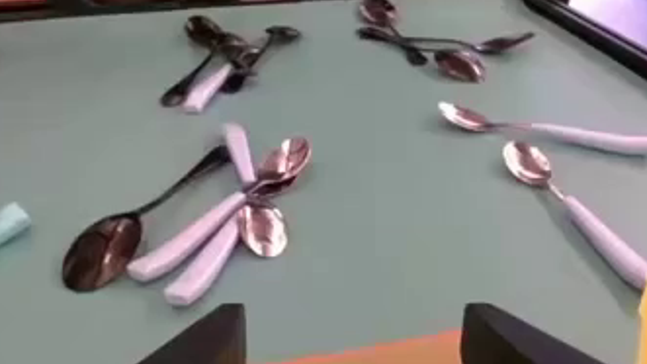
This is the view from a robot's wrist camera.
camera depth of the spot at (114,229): 33.1 centimeters
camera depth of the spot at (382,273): 31.7 centimeters
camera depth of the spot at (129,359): 26.1 centimeters
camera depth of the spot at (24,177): 37.5 centimeters
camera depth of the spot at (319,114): 46.7 centimeters
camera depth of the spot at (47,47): 58.2 centimeters
